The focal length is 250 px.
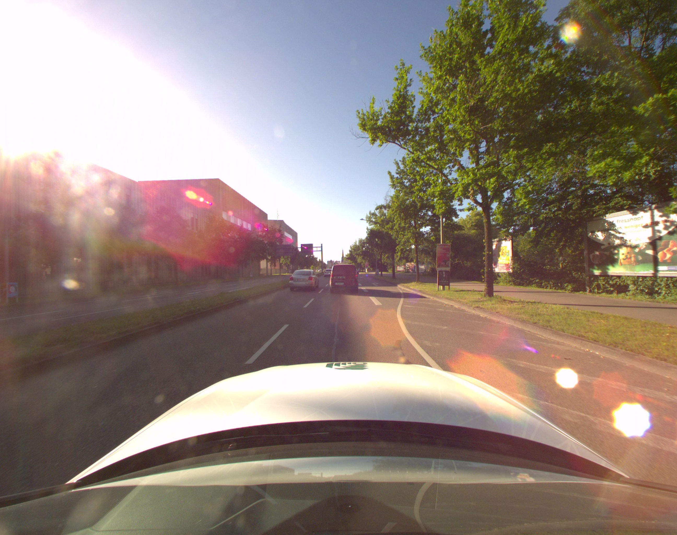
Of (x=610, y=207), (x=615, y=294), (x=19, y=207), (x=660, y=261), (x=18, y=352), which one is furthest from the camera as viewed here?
(x=19, y=207)

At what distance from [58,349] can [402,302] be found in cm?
981

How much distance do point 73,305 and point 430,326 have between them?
18315 millimetres

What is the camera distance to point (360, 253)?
69.1m

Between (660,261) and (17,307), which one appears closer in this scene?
(660,261)

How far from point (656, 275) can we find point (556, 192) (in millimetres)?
6971

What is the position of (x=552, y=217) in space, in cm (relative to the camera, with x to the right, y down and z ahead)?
(1126, -258, 1363)

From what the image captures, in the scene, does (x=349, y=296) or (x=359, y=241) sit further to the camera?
(x=359, y=241)

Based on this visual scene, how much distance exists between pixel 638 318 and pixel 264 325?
944 cm

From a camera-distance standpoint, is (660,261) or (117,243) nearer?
(660,261)

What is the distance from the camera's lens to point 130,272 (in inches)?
1254

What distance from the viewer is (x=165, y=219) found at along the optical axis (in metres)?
29.3

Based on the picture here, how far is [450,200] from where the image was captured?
9064mm

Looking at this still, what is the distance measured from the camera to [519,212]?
625 inches

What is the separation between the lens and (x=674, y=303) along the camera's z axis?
25.9 ft

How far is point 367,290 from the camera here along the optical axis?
55.6ft

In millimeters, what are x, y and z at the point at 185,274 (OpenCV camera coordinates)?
(-26803, 1520, 43107)

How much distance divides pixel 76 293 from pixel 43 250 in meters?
5.81

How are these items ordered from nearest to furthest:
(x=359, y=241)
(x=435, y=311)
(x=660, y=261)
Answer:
(x=435, y=311) < (x=660, y=261) < (x=359, y=241)

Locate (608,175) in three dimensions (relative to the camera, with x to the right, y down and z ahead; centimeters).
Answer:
(541, -182, 516)

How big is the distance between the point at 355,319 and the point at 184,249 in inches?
1109

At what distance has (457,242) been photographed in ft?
88.8

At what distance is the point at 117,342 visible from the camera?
201 inches
